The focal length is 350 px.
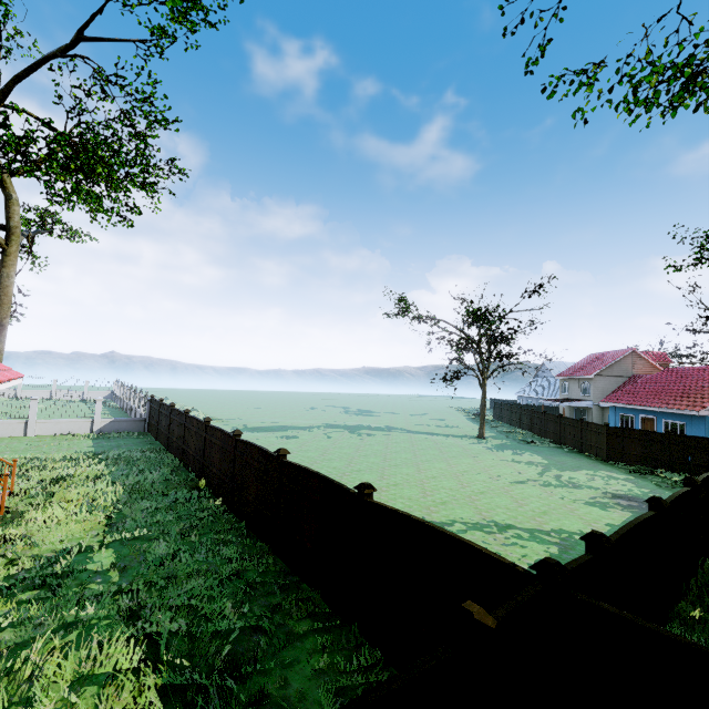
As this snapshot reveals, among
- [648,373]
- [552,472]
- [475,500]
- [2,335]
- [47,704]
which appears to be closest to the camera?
[47,704]

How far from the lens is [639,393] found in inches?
1129

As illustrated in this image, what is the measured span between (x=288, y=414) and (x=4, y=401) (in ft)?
98.3

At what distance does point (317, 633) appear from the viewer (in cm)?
620

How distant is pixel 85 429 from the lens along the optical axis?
74.0 ft

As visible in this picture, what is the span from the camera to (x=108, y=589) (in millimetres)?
6961

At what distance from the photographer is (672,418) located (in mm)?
24188

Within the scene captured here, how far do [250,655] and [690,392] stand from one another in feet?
101

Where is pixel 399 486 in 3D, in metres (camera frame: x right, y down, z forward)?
(1.91, 5.64, 15.10)

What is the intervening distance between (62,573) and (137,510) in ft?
10.9

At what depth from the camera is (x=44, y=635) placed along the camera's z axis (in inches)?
228

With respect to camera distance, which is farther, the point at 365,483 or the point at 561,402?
the point at 561,402

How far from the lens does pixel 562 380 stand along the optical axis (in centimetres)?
4653

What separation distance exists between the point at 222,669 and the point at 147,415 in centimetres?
2300

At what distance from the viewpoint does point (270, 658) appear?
5.58 metres

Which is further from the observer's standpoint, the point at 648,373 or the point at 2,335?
the point at 648,373

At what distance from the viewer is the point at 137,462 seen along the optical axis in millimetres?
15789

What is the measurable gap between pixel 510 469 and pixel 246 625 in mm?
17057

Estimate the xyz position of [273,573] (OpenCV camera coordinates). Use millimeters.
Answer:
(-1835, 4930, 7988)

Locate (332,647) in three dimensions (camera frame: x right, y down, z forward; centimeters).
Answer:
(-36, 482, 583)

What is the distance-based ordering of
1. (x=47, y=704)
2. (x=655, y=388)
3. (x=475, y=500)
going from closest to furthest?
(x=47, y=704)
(x=475, y=500)
(x=655, y=388)

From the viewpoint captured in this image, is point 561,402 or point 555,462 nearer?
point 555,462

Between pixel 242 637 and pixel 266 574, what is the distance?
194cm
